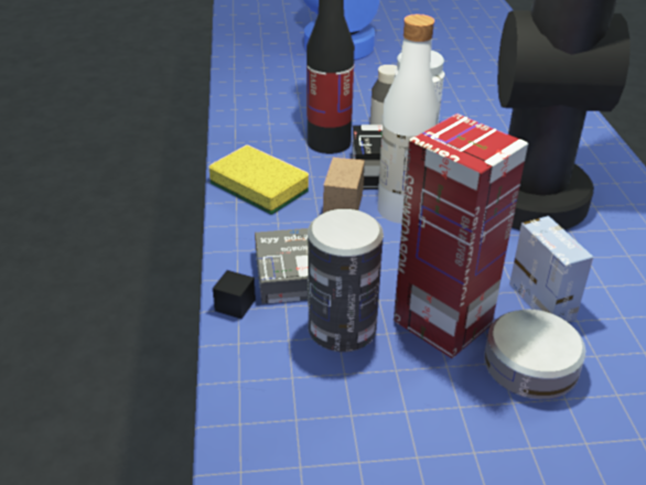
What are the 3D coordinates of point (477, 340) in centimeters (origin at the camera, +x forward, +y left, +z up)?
(71.6, -14.7, -9.3)

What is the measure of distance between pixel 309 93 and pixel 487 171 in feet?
1.38

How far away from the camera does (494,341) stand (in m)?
0.67

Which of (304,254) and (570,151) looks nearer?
(304,254)

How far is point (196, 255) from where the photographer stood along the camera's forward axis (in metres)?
2.10

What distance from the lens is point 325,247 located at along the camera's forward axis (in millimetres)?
631

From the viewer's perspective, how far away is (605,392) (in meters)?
0.67

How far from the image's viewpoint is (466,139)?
61.2 cm

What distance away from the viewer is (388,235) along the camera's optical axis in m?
0.85

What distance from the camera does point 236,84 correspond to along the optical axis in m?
1.15

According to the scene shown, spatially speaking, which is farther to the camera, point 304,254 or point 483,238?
point 304,254

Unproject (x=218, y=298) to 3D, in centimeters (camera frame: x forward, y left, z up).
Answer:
(73.0, 10.1, -5.4)

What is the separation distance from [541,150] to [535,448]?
34.0 cm

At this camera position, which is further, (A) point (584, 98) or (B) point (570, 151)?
(B) point (570, 151)

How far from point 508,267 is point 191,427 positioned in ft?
3.36

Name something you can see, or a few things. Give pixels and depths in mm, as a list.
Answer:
- bottle (406, 112): 779 mm
- can (534, 354): 653 mm
- box (550, 269): 704 mm

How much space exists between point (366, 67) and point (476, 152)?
2.107 feet

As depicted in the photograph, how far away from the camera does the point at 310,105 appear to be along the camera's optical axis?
3.138ft
